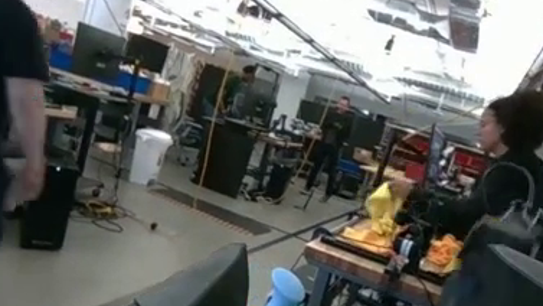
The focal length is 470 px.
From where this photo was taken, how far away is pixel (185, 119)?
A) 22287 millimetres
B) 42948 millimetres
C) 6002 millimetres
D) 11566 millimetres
C
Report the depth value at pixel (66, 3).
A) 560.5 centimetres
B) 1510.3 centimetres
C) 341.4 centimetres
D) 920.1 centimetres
A
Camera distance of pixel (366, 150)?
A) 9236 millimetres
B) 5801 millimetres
B
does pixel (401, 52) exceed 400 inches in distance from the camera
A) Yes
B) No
B
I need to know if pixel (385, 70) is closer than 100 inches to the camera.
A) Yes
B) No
B
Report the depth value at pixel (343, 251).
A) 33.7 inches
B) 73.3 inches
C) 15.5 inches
B
